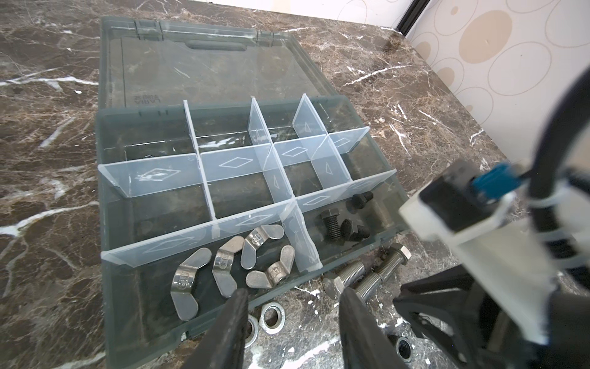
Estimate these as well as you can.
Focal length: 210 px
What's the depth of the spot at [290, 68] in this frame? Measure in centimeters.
Approx. 38.4 cm
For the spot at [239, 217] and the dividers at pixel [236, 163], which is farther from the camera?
The dividers at pixel [236, 163]
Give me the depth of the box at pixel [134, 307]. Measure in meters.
Approx. 0.168 m
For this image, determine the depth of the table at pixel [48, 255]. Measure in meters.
Approx. 0.173 m
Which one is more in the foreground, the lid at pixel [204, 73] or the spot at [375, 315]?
The spot at [375, 315]
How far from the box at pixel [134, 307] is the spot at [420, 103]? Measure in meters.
Approx. 0.575 m
